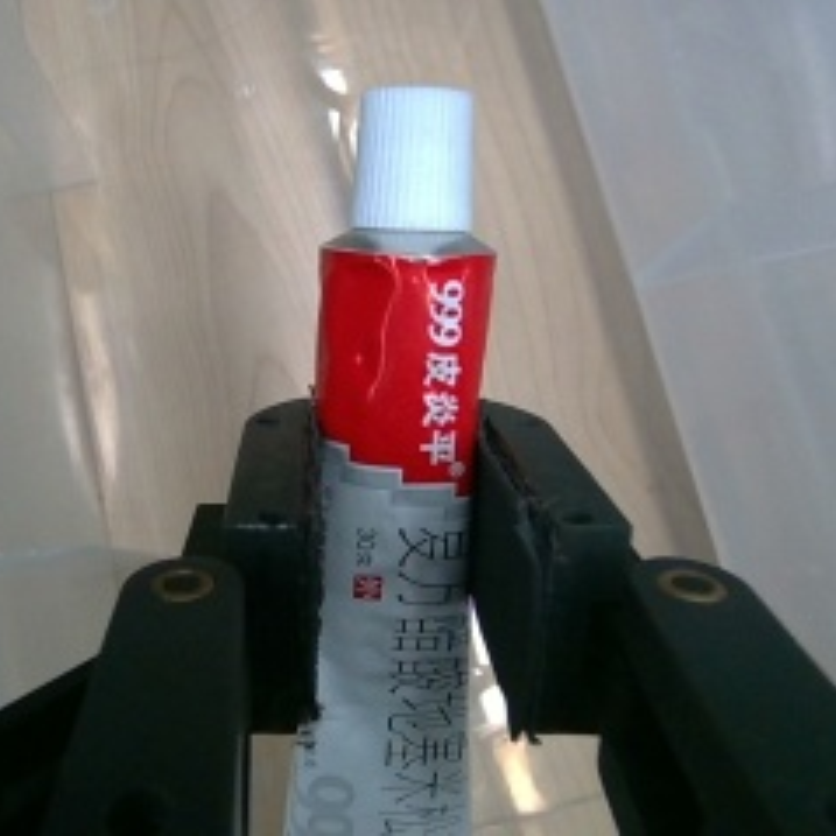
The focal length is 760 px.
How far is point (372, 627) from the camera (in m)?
0.095
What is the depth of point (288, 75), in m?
0.255
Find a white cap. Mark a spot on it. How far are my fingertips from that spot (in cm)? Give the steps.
Where the fingertips would meet: at (384, 460), depth ~ 11.2 cm
White cap: at (418, 159), depth ~ 9.1 cm
Ahead = object depth - fingertip depth = 9.1 - 11.2 = -2.1 cm
Right of the fingertips ~ 0.2 cm
Down from the fingertips ~ -3.7 cm
Distance = sqrt(ahead**2 + right**2 + down**2) = sqrt((-2.1)**2 + 0.2**2 + (-3.7)**2) = 4.3 cm
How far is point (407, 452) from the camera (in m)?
0.092
